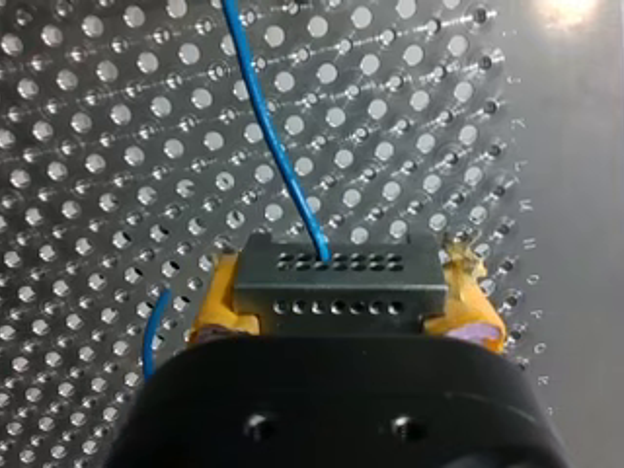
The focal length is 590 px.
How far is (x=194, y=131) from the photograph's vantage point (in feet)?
1.022

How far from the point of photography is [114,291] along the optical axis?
1.124 ft

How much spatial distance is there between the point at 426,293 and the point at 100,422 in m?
0.308

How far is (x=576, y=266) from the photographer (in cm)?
31.8

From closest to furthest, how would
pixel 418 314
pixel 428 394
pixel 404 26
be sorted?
pixel 428 394 < pixel 418 314 < pixel 404 26

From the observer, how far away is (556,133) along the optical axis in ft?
0.974

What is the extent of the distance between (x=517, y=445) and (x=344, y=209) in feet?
0.813

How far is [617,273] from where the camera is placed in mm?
317

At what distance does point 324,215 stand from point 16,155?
166mm

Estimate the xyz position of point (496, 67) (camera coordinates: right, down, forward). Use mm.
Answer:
(91, -83, 290)

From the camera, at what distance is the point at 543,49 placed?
0.286 metres

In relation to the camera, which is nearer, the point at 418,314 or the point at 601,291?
the point at 418,314

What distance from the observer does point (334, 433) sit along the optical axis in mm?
75

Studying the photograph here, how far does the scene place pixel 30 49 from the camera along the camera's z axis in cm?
30.6

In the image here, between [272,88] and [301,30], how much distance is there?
3.2cm

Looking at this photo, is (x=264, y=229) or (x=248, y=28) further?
(x=264, y=229)

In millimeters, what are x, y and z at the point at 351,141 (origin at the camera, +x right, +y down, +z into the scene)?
(21, -48, 306)

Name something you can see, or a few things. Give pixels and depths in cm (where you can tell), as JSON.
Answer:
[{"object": "blue cable", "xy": [270, 137]}, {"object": "perforated table", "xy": [43, 147], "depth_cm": 32.0}]
